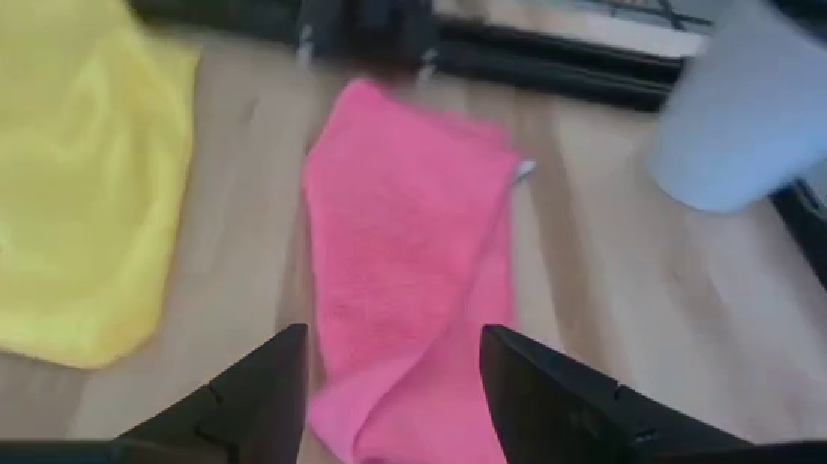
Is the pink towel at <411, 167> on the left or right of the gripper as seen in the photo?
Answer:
For the pink towel at <411, 167>, it's right.
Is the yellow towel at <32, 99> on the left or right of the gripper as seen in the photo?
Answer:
For the yellow towel at <32, 99>, it's left.
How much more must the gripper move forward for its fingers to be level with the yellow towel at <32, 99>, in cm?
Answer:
It's 24.4cm.
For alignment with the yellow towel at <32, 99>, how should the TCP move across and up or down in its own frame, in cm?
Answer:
The gripper should go 22.2cm left and 4.2cm up.
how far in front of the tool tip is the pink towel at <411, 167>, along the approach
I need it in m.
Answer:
I'd say 0.256m.
